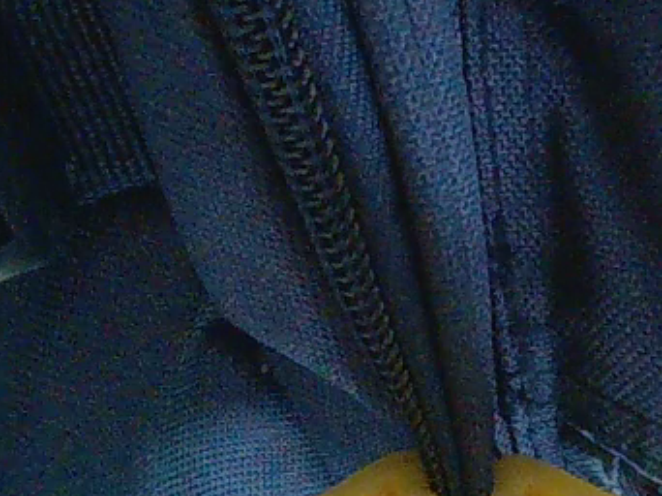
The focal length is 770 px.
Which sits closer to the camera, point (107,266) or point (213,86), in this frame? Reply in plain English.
That would be point (213,86).
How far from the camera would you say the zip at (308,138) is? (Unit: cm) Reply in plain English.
It's about 8.2 cm away.
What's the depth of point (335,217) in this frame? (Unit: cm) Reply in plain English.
Approximately 8.5 cm.
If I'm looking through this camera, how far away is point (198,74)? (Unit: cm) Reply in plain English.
Looks like 9.1 cm.
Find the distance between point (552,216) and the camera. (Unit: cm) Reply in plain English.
Depth: 10.1 cm.
